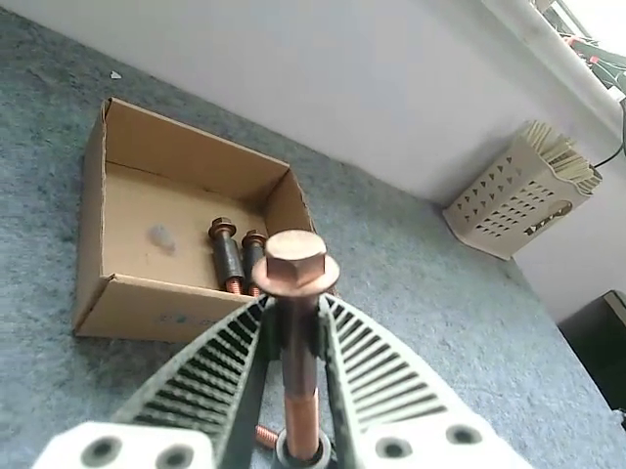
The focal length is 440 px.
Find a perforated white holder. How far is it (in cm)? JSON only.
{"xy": [518, 197], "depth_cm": 61.1}
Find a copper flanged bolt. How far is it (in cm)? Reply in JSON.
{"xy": [229, 269], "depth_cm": 30.4}
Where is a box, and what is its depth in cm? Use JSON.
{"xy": [155, 170], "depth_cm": 33.8}
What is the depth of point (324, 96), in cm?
50.2
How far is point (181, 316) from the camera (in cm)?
23.6
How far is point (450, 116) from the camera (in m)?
0.568
